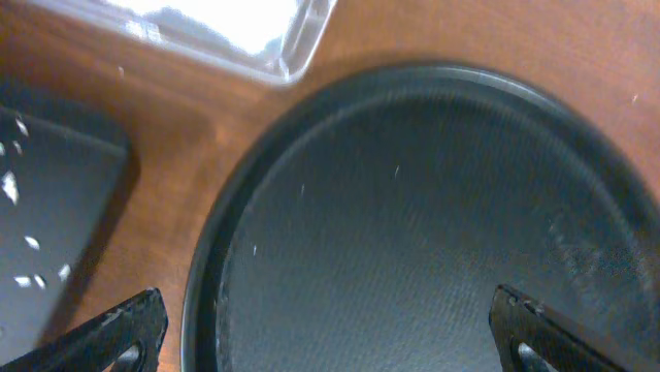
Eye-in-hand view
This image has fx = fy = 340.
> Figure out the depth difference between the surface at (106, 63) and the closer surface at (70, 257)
Estimated 3.1 centimeters.
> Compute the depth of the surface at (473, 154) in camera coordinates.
That's 26.3 centimeters.
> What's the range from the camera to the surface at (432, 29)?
Close to 28.6 centimeters.
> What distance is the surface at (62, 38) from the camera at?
The depth is 22.5 centimeters.
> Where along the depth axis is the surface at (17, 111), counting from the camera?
I'd say 20.6 centimeters.
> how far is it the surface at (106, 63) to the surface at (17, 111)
6.0 centimeters or so.
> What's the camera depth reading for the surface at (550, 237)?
Approximately 26.0 centimeters.
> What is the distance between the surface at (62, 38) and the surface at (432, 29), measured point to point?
The distance is about 27.8 centimeters.
